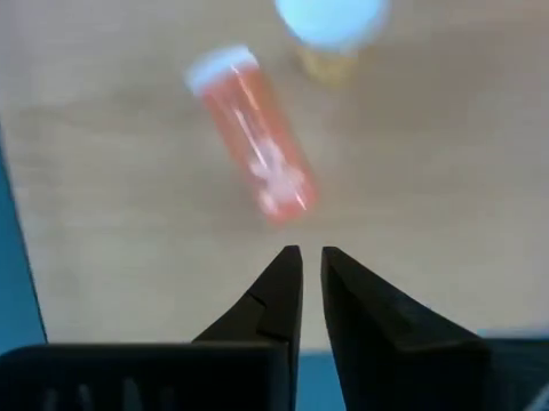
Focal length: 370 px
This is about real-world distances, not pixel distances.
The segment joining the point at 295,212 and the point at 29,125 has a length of 126 mm.
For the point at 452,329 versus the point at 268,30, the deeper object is the point at 268,30.
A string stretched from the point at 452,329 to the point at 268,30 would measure 131 mm.
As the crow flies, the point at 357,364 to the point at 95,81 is 154 mm.
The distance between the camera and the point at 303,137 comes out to 153 mm.
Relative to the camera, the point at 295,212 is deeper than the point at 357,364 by 84 mm.
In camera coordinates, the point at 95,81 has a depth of 161 mm.
